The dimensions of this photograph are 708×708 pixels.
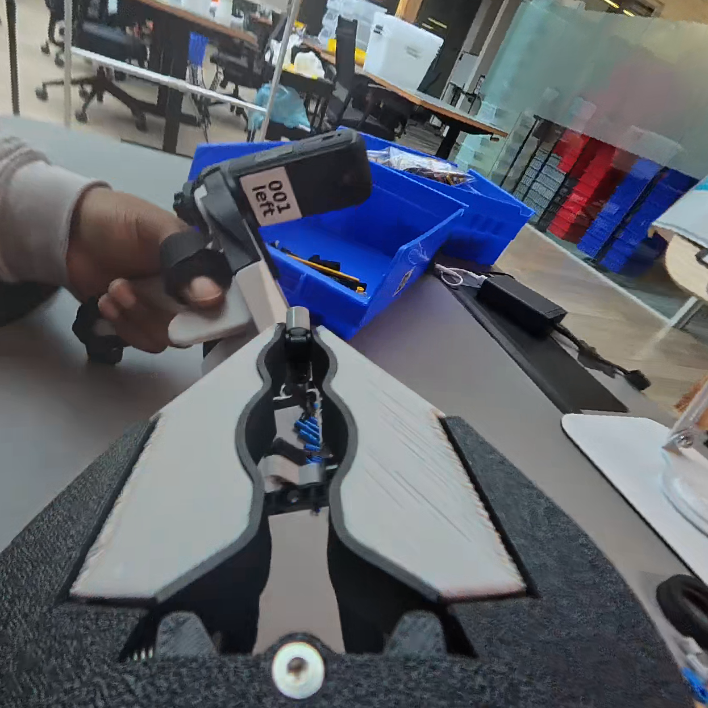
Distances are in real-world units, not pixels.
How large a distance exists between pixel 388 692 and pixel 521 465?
35.7 cm

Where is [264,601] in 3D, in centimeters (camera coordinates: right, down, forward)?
(-4.4, 11.8, 20.8)

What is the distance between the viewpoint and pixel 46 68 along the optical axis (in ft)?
10.827

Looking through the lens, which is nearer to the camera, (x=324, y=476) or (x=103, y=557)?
(x=103, y=557)

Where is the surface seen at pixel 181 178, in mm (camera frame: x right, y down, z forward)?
(-246, -244, 628)

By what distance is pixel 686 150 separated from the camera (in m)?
4.007

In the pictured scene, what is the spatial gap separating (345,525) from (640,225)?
5294mm

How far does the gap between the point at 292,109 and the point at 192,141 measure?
1.089 metres

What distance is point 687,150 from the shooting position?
3994 mm

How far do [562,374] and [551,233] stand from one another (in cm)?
525.4

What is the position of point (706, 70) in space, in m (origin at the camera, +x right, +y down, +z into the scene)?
(2.622, -2.126, 3.933)

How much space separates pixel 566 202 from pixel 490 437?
550.7cm

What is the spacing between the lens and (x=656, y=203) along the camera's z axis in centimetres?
442.5

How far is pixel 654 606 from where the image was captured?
305 millimetres

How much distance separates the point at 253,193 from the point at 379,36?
471.1 centimetres

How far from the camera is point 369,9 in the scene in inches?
192.36

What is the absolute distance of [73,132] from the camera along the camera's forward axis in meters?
0.618

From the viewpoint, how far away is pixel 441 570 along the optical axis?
0.067 m

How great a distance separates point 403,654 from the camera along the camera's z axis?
5.6 cm
